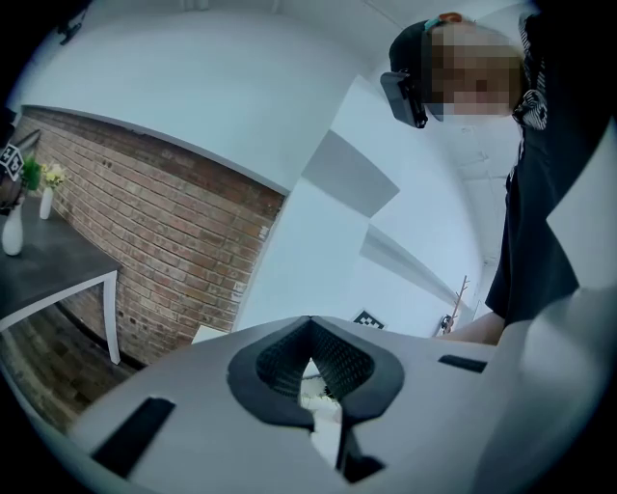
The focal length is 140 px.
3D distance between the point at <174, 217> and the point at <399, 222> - 1.239 meters.
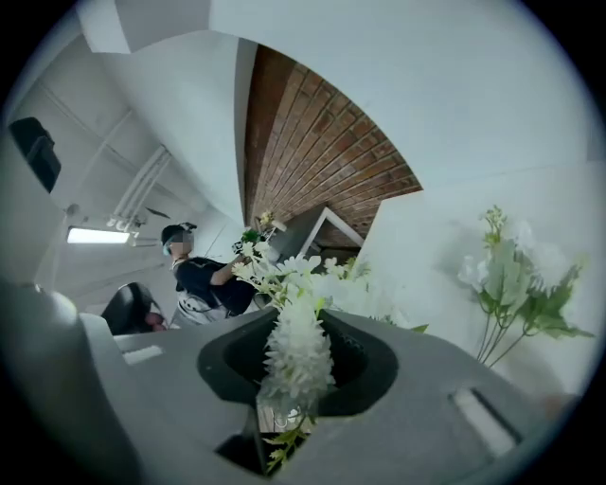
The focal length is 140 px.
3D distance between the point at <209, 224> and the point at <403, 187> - 5.451 meters.
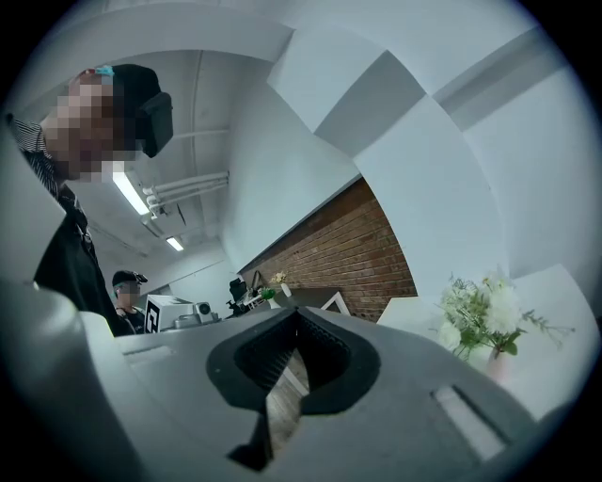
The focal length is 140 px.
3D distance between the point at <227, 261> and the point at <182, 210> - 2.681 meters.
